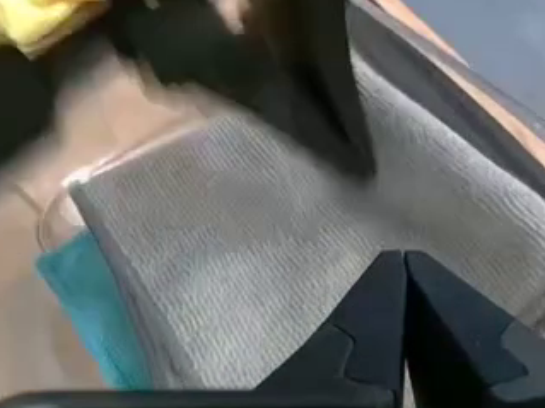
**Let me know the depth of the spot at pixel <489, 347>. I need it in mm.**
65 mm

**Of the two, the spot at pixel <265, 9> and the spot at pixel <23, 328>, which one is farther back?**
The spot at pixel <23, 328>

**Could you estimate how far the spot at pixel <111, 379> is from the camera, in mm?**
219 mm

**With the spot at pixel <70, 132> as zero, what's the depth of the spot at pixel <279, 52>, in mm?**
-142 mm

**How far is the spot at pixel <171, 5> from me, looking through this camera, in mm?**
165 mm

